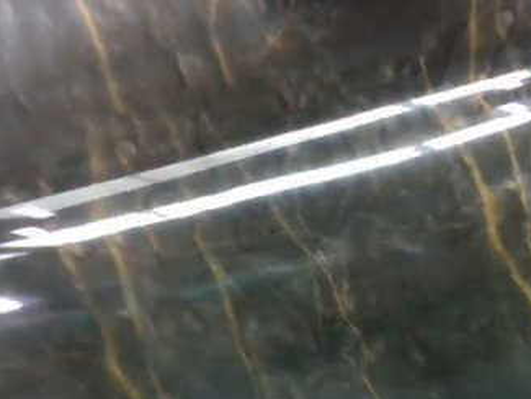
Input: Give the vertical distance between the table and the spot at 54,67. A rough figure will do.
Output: 0 cm
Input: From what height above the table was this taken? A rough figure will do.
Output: 26 cm
